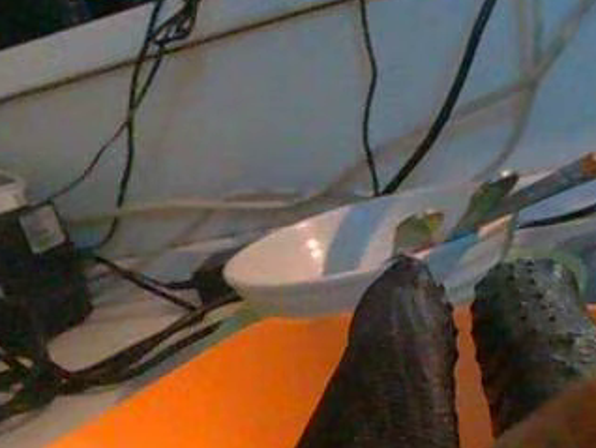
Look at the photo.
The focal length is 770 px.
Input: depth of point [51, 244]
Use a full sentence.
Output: Measured from the camera, point [51, 244] is 674 mm away.
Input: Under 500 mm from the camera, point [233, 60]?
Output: no
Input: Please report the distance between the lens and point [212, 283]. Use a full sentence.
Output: The z-distance from the camera to point [212, 283] is 613 mm.
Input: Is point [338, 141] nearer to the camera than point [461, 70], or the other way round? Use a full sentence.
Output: Out of point [461, 70] and point [338, 141], closest to the camera is point [461, 70].
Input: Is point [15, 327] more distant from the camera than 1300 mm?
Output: no
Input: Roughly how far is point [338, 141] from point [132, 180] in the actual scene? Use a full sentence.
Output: A string stretched from point [338, 141] to point [132, 180] would measure 198 mm.
